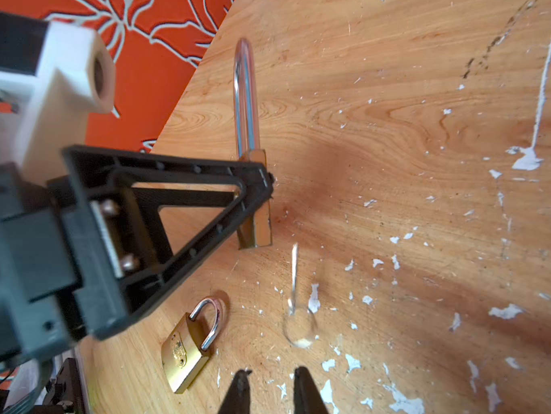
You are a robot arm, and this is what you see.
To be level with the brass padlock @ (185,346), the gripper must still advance 10.3 cm.
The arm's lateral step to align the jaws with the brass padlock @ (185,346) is 7.1 cm left.
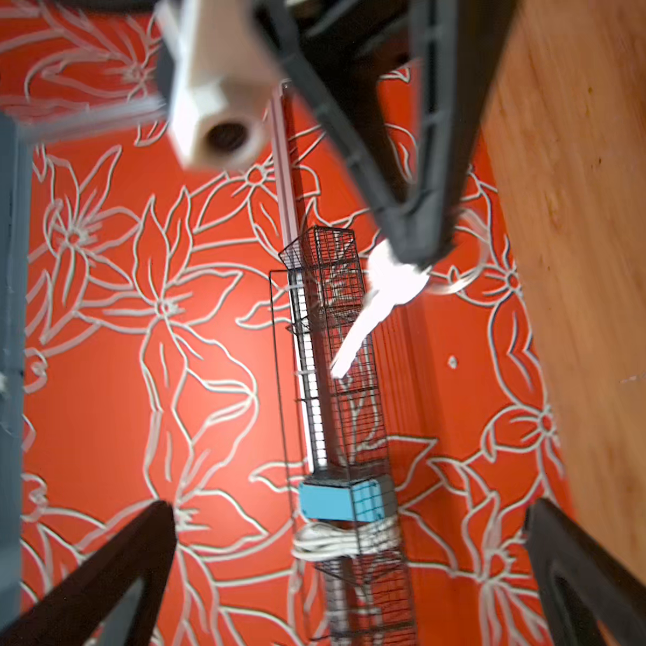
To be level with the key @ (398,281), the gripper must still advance 3.7 cm.
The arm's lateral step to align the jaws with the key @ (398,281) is 1.6 cm right.
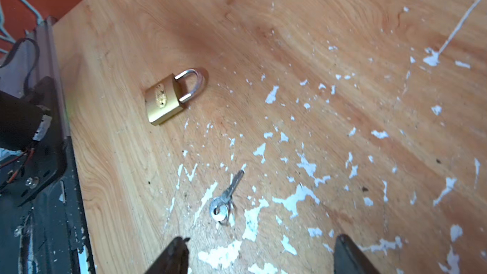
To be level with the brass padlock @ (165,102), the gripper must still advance 18.2 cm.
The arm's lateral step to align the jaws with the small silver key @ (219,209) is 3.4 cm left.
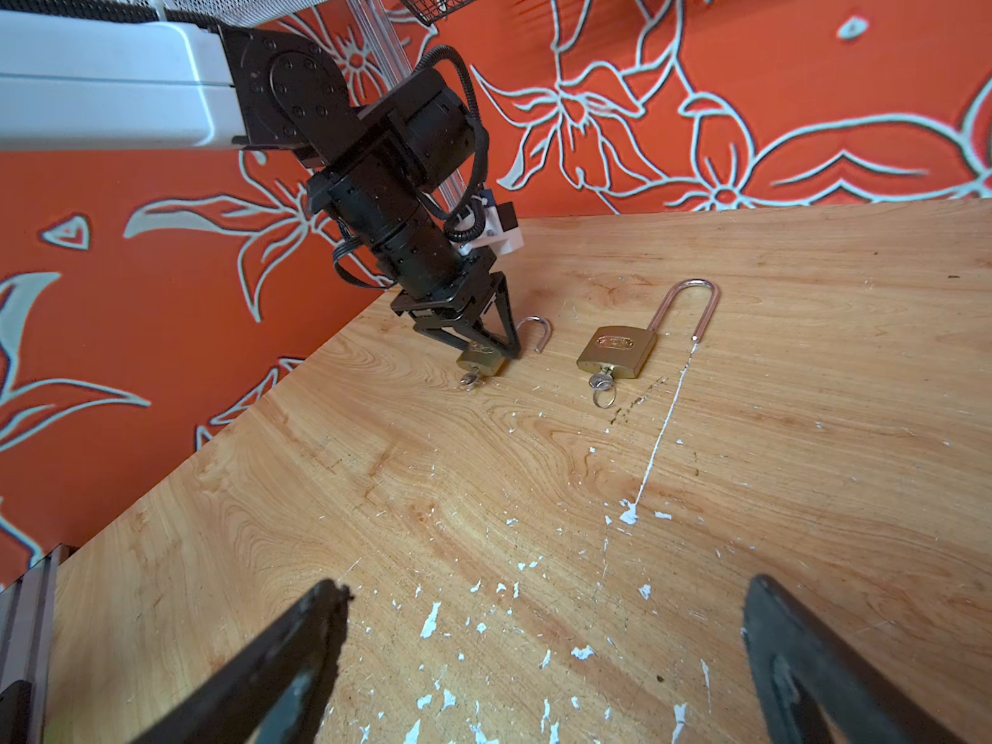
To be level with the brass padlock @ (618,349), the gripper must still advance 26.0 cm.
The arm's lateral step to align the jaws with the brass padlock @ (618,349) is 6.7 cm right.
